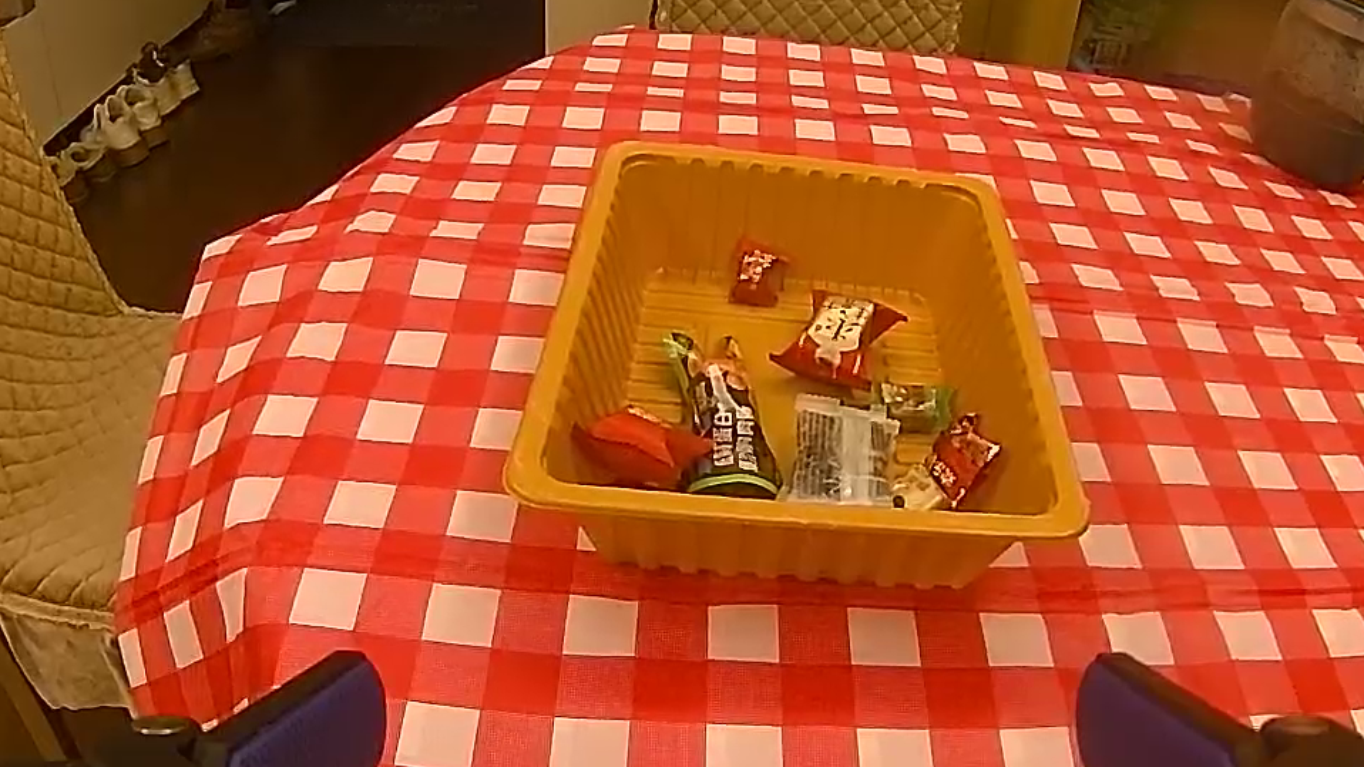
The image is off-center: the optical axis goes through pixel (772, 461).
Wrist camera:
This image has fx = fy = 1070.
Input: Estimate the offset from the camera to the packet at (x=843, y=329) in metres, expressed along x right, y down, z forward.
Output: (0.056, -0.036, 0.523)
